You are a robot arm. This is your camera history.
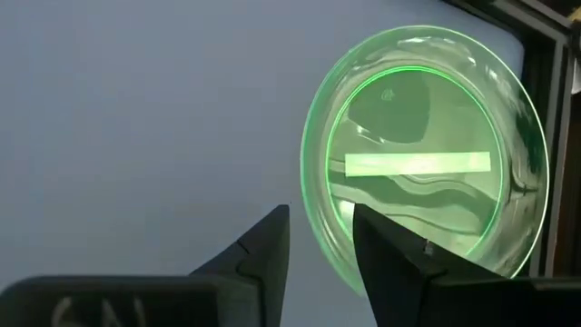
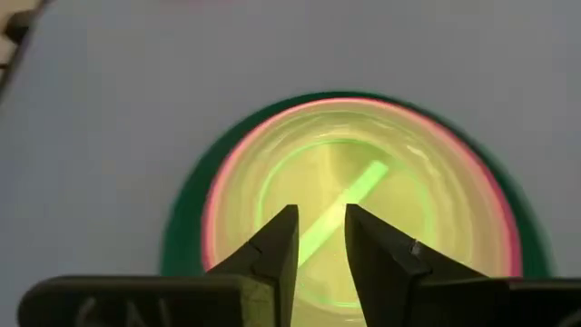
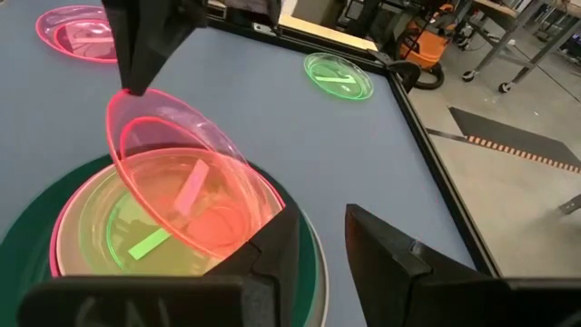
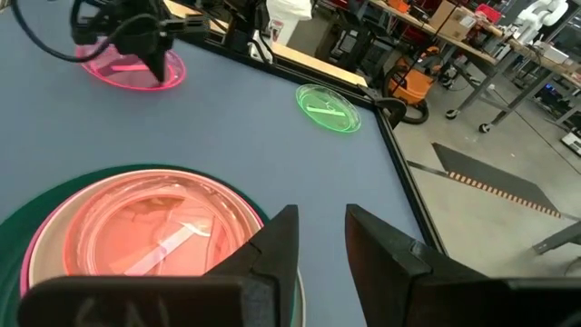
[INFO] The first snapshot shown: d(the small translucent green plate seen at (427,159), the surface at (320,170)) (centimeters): 6.8
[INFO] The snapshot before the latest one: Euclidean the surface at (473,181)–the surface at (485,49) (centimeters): 241.7
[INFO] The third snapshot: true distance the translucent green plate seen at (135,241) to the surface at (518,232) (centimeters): 213.8
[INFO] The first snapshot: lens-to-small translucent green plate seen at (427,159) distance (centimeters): 17.0
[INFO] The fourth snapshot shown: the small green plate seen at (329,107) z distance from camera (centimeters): 62.6
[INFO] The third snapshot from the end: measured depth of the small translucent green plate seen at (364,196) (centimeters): 21.3
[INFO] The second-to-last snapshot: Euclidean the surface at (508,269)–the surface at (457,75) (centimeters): 217.9
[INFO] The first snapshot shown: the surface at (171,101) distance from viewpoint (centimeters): 13.3
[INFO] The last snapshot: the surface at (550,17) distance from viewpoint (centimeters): 249.9
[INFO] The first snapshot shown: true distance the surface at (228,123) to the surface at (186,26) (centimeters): 5.0
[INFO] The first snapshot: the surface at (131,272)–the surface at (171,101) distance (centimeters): 7.6
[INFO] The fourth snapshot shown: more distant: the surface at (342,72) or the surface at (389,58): surface at (389,58)
